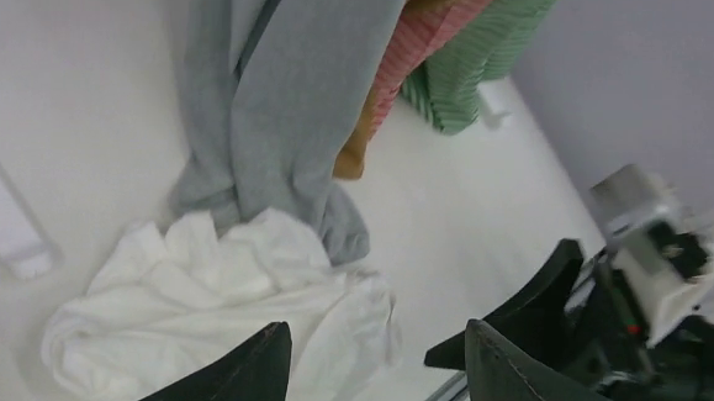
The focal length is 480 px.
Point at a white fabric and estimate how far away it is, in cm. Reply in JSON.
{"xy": [175, 299], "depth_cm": 39.7}
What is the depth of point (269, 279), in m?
0.454
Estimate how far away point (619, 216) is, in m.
0.215
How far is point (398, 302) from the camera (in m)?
0.548
